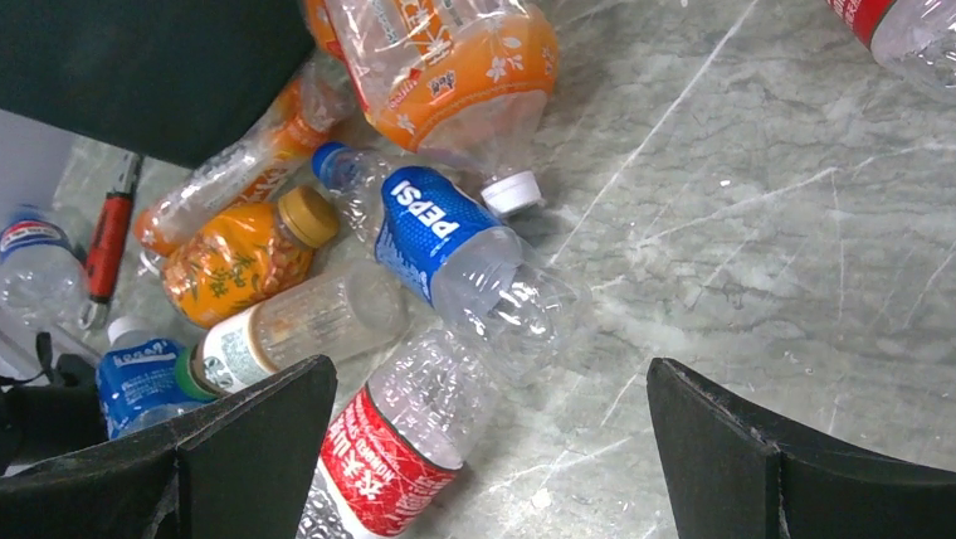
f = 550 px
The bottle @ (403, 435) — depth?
Approx. 26.5 centimetres
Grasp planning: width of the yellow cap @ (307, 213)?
Approx. 3.9 centimetres
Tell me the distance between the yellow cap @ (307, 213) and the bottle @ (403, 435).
Approx. 17.0 centimetres
